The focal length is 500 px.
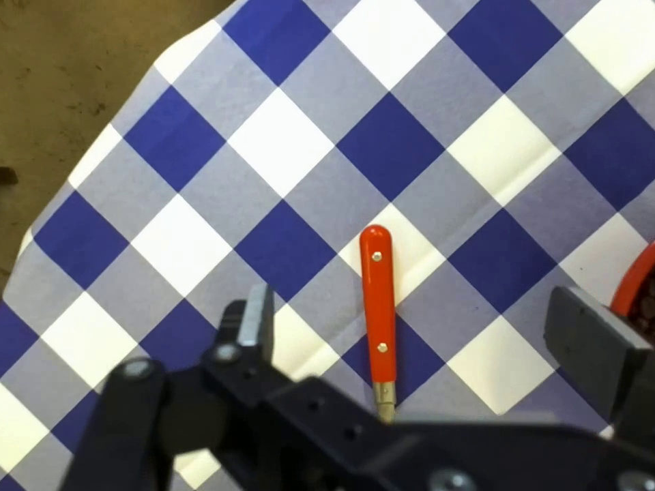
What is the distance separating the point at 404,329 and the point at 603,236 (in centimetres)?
11.6

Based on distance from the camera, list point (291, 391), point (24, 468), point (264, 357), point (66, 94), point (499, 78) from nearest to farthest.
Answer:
point (291, 391) < point (264, 357) < point (499, 78) < point (24, 468) < point (66, 94)

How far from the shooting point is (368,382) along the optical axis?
28.7 cm

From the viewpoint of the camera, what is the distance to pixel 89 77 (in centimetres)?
100.4

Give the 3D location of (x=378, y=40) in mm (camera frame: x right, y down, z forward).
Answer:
(27, -108, 264)

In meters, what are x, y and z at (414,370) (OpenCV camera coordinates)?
(0.049, 0.071, 0.285)

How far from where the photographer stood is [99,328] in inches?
11.49

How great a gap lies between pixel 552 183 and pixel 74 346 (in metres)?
0.286

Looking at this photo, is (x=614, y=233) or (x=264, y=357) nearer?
(x=264, y=357)

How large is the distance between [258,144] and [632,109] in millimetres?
195

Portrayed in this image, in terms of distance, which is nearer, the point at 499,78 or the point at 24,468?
the point at 499,78

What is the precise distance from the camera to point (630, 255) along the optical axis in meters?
0.271

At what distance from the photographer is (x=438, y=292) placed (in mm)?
279

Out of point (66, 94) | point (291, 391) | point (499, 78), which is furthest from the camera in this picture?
point (66, 94)

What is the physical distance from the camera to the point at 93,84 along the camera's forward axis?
3.304 ft

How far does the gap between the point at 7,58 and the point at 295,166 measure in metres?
1.025

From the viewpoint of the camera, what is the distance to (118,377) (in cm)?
10.1

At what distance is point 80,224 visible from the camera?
28.4 cm

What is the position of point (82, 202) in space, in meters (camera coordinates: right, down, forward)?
(-0.140, -0.025, 0.283)

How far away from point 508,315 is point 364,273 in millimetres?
83

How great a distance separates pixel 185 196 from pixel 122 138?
0.048 meters

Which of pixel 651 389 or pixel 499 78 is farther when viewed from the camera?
pixel 499 78

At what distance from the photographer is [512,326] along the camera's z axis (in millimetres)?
279
